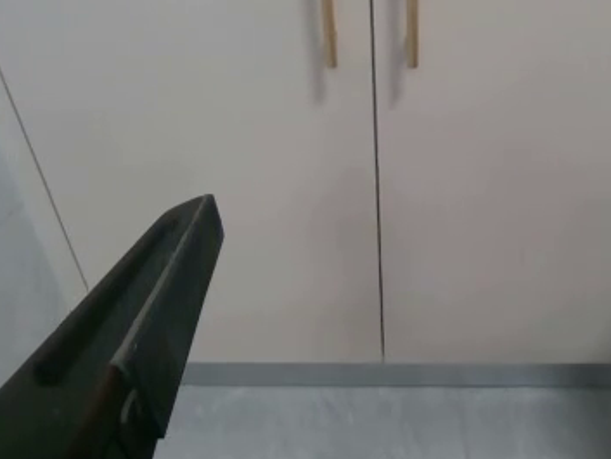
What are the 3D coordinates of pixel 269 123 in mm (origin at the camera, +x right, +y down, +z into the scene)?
(-36, -109, 598)

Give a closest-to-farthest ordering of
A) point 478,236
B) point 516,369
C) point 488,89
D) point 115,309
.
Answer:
point 115,309 < point 488,89 < point 478,236 < point 516,369

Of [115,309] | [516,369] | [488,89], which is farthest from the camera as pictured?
[516,369]

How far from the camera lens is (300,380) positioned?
89.4 centimetres

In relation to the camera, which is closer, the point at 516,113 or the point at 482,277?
the point at 516,113

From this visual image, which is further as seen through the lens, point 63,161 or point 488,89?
point 63,161

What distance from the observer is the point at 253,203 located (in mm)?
658

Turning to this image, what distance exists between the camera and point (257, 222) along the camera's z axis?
2.206 ft

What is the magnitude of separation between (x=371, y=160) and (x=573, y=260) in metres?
0.283

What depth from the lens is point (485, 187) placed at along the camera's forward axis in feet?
2.000

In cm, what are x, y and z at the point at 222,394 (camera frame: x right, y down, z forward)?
(-12.6, 25.4, 90.0)

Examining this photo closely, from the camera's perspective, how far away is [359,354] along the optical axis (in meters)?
0.787

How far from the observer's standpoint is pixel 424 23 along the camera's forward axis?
0.520 m

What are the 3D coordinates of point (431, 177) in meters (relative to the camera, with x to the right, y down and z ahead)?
(0.139, -0.057, 0.612)

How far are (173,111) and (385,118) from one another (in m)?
0.215

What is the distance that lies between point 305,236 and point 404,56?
0.242 metres

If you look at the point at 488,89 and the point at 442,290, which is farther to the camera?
the point at 442,290

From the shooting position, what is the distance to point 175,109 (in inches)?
23.69

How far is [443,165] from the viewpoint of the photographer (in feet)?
1.972

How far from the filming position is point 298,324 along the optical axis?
0.764 meters

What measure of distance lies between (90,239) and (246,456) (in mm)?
372

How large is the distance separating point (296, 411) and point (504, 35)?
0.612 m

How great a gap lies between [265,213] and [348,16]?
0.242 metres
